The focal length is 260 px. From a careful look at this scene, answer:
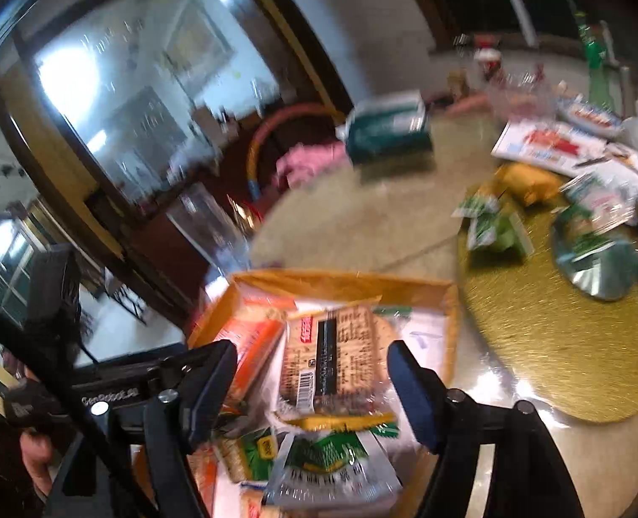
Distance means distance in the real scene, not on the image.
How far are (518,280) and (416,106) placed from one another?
0.964 feet

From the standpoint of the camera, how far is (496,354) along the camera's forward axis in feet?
0.507

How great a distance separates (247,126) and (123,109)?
3.201 m

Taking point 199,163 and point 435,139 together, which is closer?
point 435,139

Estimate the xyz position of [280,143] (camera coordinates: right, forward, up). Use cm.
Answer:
(-19.7, 125.0, 60.3)

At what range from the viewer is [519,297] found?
0.170 meters

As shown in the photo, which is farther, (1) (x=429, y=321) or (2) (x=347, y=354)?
(1) (x=429, y=321)

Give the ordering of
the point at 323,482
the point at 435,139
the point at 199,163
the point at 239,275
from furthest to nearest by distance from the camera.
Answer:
the point at 199,163
the point at 435,139
the point at 239,275
the point at 323,482

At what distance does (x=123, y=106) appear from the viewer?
8.149ft

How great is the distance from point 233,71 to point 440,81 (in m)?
1.164

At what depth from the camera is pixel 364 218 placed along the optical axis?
0.368m

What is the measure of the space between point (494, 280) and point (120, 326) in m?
3.190

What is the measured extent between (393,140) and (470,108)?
0.286 meters

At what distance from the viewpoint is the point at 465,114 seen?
44.8cm

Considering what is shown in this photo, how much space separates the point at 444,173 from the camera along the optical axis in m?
0.357

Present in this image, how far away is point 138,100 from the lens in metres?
2.592

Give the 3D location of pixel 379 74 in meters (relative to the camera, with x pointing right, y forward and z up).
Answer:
(0.398, 1.354, 1.213)

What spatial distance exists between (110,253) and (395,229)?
3.902ft

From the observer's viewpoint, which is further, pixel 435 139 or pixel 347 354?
pixel 435 139

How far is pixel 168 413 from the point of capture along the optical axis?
0.190 ft

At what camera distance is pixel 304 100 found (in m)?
1.353

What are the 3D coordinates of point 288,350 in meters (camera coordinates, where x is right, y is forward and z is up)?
(-0.022, 0.178, -0.066)

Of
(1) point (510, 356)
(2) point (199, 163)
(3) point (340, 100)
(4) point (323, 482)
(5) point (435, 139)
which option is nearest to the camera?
(4) point (323, 482)
